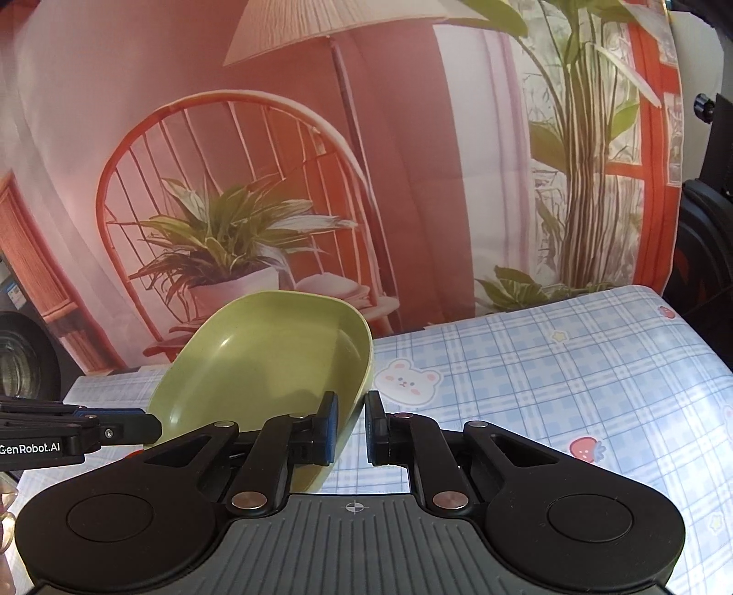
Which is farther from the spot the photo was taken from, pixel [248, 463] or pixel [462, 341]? That's pixel [462, 341].
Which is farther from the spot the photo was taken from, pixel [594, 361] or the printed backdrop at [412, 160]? That's the printed backdrop at [412, 160].
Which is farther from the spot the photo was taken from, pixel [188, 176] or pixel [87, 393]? That's pixel [87, 393].
